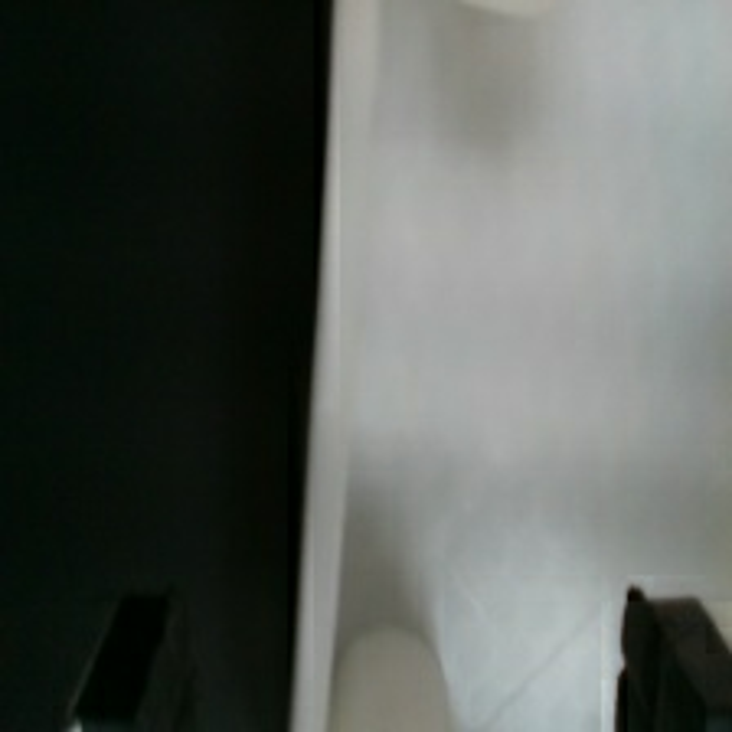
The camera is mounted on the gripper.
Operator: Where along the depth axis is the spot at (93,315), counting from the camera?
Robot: around 11.3 cm
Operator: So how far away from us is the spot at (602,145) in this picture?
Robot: around 11.1 cm
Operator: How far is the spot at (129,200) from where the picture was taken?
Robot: around 10.9 cm
